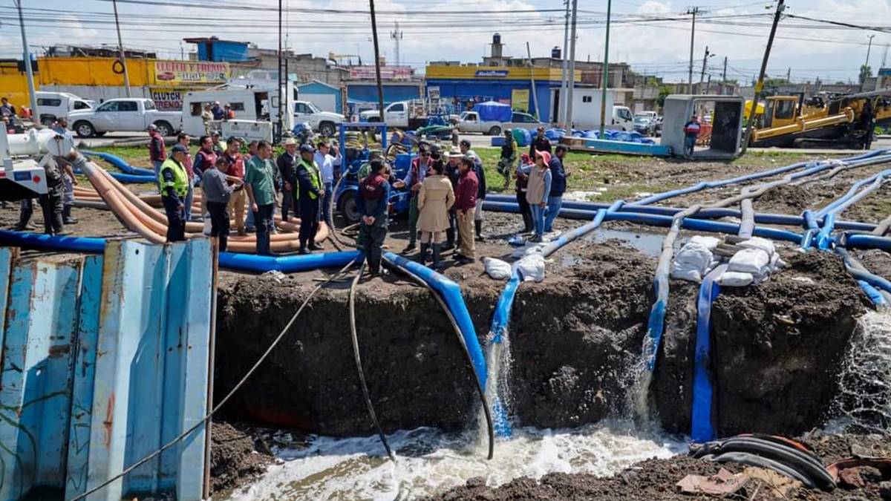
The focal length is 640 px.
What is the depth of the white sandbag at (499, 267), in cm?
828.9
